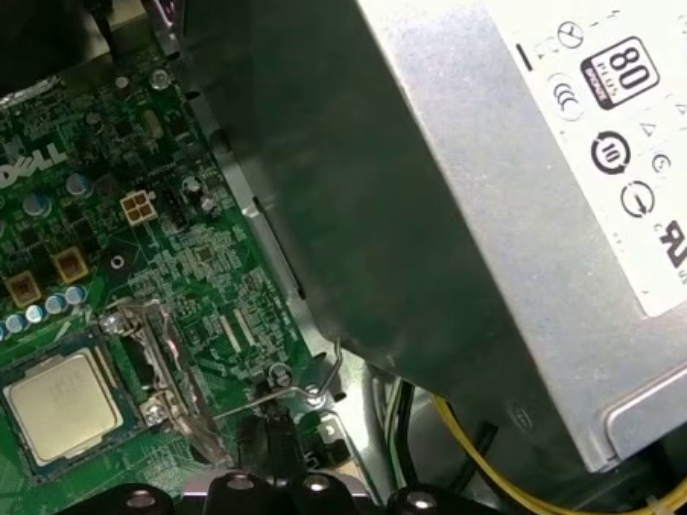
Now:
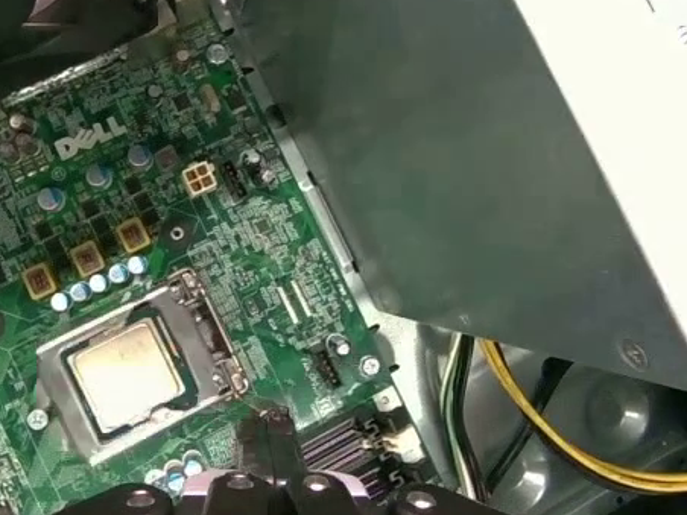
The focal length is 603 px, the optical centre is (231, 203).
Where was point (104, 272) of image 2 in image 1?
[40, 302]
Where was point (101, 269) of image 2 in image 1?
[37, 299]
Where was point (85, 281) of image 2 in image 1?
[22, 312]
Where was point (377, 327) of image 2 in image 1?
[323, 355]
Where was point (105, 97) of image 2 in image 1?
[45, 124]
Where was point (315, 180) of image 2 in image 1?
[261, 206]
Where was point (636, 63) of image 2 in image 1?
[511, 123]
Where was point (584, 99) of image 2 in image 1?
[455, 162]
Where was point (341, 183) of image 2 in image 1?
[280, 212]
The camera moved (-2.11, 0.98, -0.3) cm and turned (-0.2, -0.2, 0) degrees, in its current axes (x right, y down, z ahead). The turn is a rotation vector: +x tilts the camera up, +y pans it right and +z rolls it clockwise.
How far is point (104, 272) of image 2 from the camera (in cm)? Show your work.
Same point in image 1: (40, 302)
Lens distortion: small
With the camera's turn undone = (40, 302) rotated by (0.2, 0.2, 0) degrees = (42, 300)
Parallax in x = 42 - 104 = -62 px
Pixels from centre = 42 - 231 = -189 px
Depth = (focal length * move right - pixels from centre * move ahead) / parallax = (603 * (-2.11) - (-189) * (-0.3)) / (-62) = (-1272.33 - 56.7) / (-62) = -1329.03 / (-62) = 21.4 cm
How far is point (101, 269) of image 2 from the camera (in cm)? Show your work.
Same point in image 1: (37, 299)
Lens distortion: small
With the camera's turn undone = (37, 299) rotated by (0.2, 0.2, 0) degrees = (39, 297)
Parallax in x = 39 - 101 = -62 px
Pixels from centre = 39 - 231 = -192 px
Depth = (focal length * move right - pixels from centre * move ahead) / parallax = (603 * (-2.11) - (-192) * (-0.3)) / (-62) = (-1272.33 - 57.6) / (-62) = -1329.93 / (-62) = 21.5 cm
